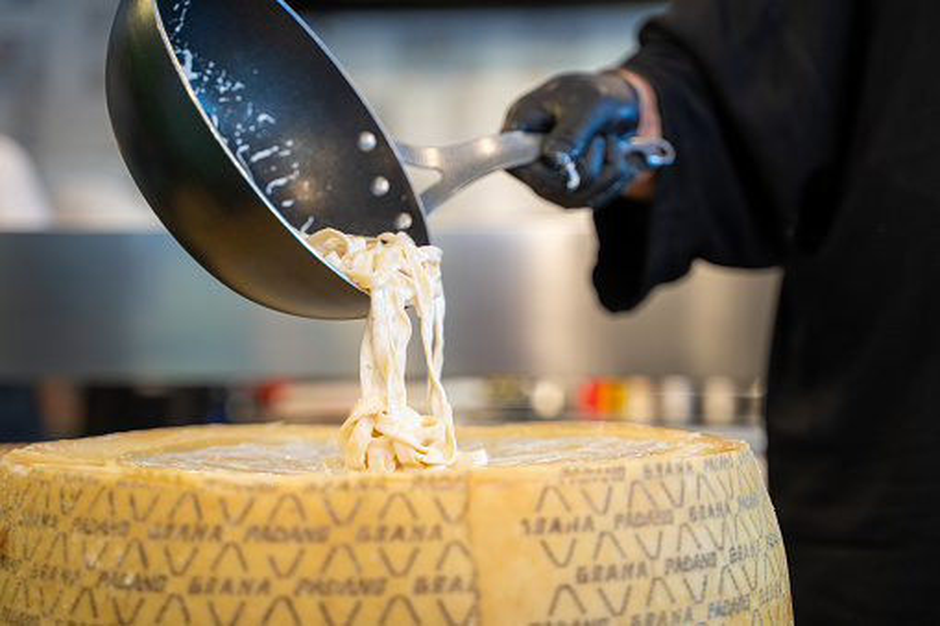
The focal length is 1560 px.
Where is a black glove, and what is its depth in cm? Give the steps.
Pixel: (578, 137)
Edge pixels: (569, 207), (586, 74)
Span in pixels = √((586 - 569)² + (207 - 74)²) = 134 px
True span ≈ 8.9 cm
Distance = focal length · true span / span in pixels = 1560 · 8.9 / 134 = 103.6 cm
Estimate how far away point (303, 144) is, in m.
0.87
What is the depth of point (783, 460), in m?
1.14
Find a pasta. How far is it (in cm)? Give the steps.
Pixel: (386, 353)
Edge pixels: (381, 235), (410, 468)
Span in pixels = √((410 - 381)² + (468 - 235)²) = 235 px
True span ≈ 12.0 cm
Distance = focal length · true span / span in pixels = 1560 · 12.0 / 235 = 79.7 cm
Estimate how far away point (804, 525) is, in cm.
109.4
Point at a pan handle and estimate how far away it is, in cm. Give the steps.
Pixel: (503, 157)
Edge pixels: (403, 161), (673, 150)
Span in pixels = √((673 - 403)² + (161 - 150)²) = 270 px
True span ≈ 15.8 cm
Distance = focal length · true span / span in pixels = 1560 · 15.8 / 270 = 91.3 cm
